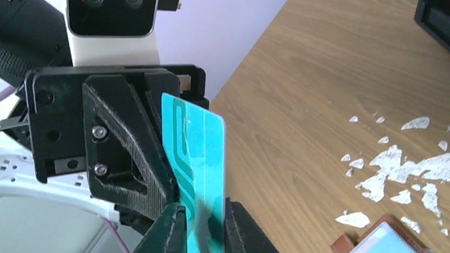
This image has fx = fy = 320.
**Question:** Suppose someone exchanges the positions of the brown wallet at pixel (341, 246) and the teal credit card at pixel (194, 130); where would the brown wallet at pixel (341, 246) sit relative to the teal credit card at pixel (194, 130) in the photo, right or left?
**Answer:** left

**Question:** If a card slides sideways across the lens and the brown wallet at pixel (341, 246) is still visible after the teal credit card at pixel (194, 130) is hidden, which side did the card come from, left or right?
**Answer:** left

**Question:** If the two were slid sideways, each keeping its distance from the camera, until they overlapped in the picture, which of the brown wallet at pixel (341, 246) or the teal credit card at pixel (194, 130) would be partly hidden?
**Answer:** the brown wallet

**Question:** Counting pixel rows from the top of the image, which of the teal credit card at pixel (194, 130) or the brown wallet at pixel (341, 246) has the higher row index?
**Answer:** the brown wallet

